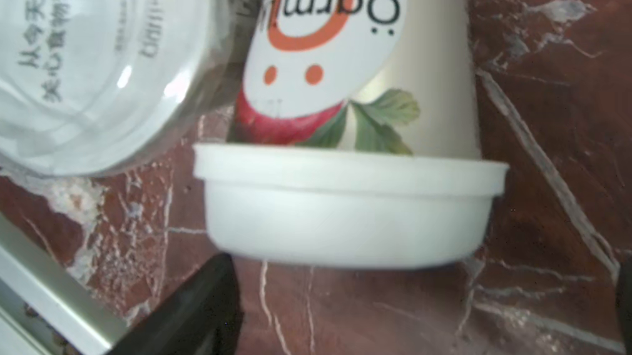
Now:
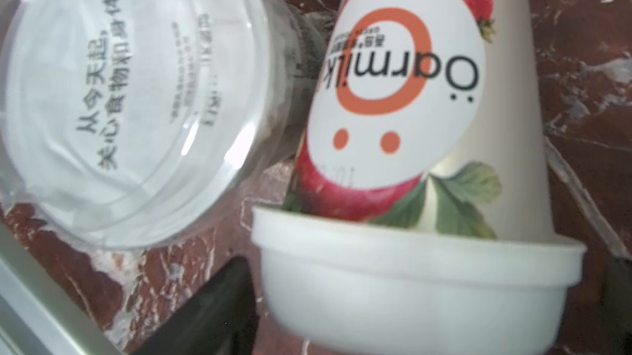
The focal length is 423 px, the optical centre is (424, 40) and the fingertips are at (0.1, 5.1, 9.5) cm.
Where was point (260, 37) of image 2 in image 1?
out of view
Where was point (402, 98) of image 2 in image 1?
[326, 33]
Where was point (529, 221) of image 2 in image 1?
[449, 142]
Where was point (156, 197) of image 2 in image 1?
[98, 123]
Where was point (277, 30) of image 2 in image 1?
out of view
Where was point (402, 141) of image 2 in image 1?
[325, 73]
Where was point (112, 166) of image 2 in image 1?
[56, 99]
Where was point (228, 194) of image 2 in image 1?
[170, 124]
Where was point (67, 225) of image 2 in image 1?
[11, 154]
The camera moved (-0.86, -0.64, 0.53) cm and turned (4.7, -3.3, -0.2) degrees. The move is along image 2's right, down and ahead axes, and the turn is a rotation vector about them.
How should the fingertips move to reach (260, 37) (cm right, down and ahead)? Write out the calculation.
In image 1: out of view, so can't triangulate
Estimated depth ≈ 9.2 cm
Right of the camera = (x - centre x) * depth / focal length = (260 - 424) * 9.2 / 423 = -3.6 cm
Down from the camera = (y - centre y) * depth / focal length = (37 - 40) * 9.2 / 423 = -0.1 cm
Offset = (right, down, depth) - fingertips = (-3.6, -0.1, 9.2) - (0.1, 5.1, 9.5) = (-3.7, -5.2, -0.3) cm
Would the fingertips close on that exact spot? no
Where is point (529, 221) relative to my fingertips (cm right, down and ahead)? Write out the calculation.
In image 1: (449, 142)
Lens distortion: small
Without the rotation = (449, 142) rotated by (-4.7, 3.3, 0.2) degrees = (474, 180)
Parallax in x = 474 - 529 = -55 px
Pixels from centre = 474 - 424 = 50 px
Depth = (focal length * move right - pixels from centre * move ahead) / parallax = (423 * (-0.86) - 50 * 0.53) / (-55) = (-363.78 - 26.5) / (-55) = -390.28 / (-55) = 7.1 cm
Right of the camera ≈ 1.8 cm
Down from the camera ≈ 2.8 cm
Offset = (right, down, depth) - fingertips = (1.8, 2.8, 7.1) - (0.1, 5.1, 9.5) = (1.7, -2.3, -2.4) cm
Would the fingertips close on that exact spot? no
